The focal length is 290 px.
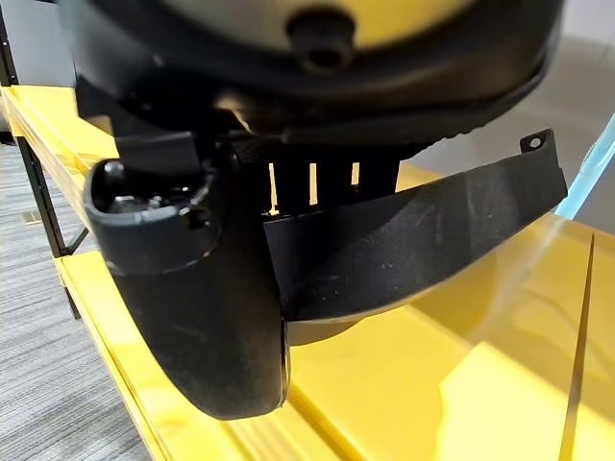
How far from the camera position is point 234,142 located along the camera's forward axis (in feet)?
0.225

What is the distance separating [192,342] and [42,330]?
106.2 centimetres

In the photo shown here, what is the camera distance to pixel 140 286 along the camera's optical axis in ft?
0.201

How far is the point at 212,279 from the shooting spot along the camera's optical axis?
0.063 meters

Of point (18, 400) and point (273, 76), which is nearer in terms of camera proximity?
point (273, 76)

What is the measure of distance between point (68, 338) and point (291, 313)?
1.024m

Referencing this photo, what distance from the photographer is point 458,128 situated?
0.066 metres

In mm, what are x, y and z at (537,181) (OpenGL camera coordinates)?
(117, 29, -148)

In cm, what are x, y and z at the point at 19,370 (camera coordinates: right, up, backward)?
(-73.2, -33.4, -72.3)

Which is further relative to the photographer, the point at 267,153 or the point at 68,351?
the point at 68,351

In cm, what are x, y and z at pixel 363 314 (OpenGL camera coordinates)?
(1.6, -2.1, -8.2)

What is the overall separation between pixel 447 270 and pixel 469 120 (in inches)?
1.95

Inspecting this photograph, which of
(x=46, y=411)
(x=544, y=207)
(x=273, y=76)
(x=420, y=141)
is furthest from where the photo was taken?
(x=46, y=411)

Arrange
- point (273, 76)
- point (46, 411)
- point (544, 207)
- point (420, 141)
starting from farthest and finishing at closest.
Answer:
point (46, 411) → point (544, 207) → point (420, 141) → point (273, 76)

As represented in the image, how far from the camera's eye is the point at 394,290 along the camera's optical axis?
85 millimetres

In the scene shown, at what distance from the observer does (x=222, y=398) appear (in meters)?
0.080

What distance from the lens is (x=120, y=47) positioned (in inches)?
1.93

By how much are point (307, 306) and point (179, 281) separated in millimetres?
34

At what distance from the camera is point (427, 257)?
0.298ft

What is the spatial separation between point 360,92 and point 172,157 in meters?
0.040

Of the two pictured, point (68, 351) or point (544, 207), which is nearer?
point (544, 207)

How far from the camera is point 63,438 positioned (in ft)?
2.057

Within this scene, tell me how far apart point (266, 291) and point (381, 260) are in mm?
34
